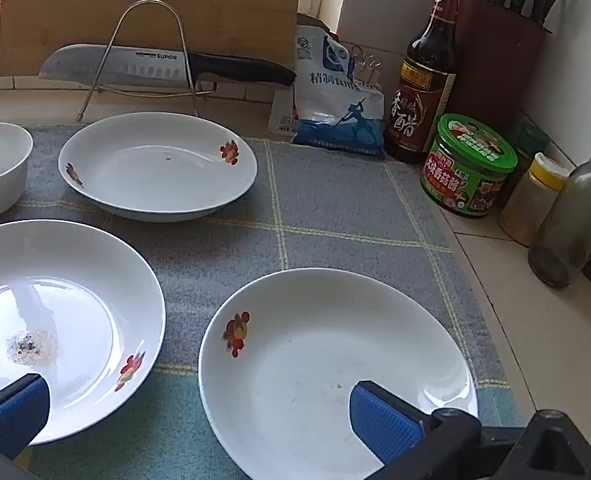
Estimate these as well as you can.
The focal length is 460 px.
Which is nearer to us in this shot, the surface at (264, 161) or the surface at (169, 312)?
The surface at (169, 312) is closest.
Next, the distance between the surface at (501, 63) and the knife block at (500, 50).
It comes to 1.7 cm.
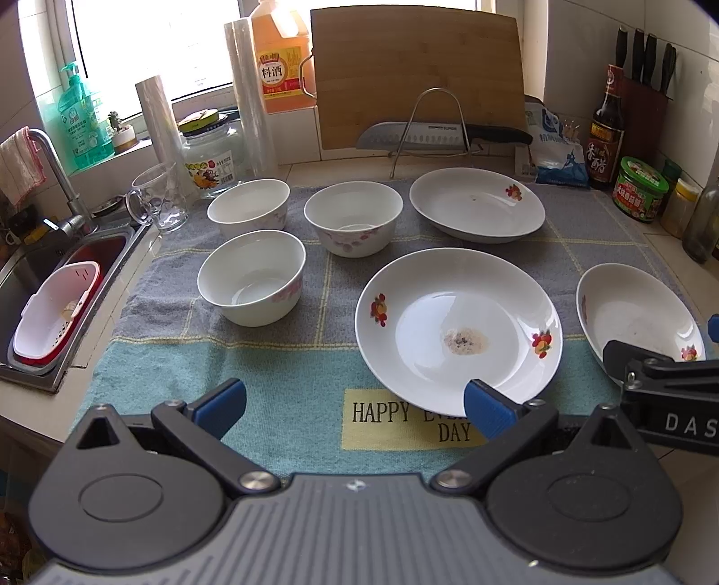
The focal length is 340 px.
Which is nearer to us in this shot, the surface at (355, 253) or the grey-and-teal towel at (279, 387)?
The grey-and-teal towel at (279, 387) is closest.
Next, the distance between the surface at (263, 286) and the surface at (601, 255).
It comes to 43.1 cm.
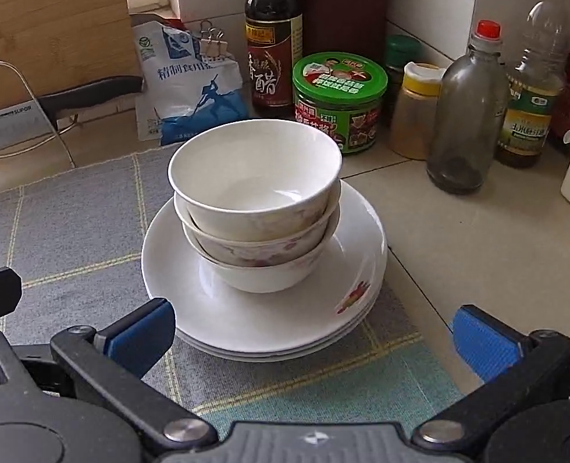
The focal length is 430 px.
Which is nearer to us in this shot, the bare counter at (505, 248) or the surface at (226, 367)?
The surface at (226, 367) is closest.
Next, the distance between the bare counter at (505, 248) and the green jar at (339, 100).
It comes to 21.6 cm.
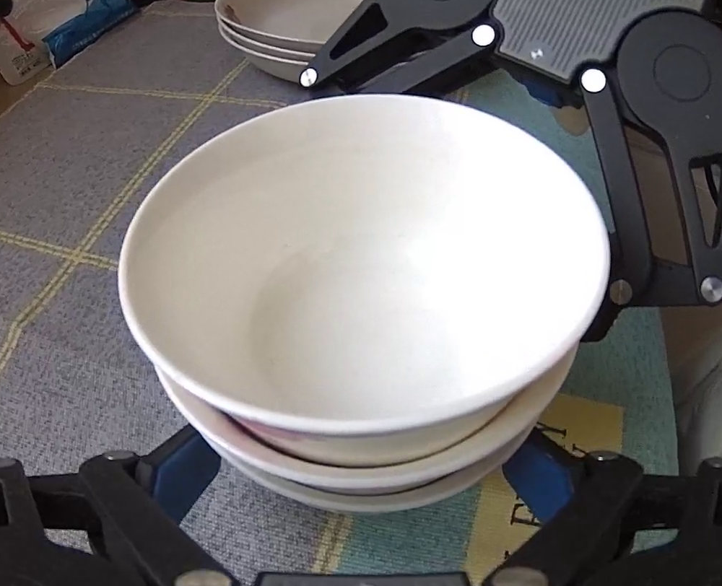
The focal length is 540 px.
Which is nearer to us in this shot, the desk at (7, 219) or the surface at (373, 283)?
The surface at (373, 283) is closest.
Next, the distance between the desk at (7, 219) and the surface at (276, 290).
It comes to 20.0 cm.
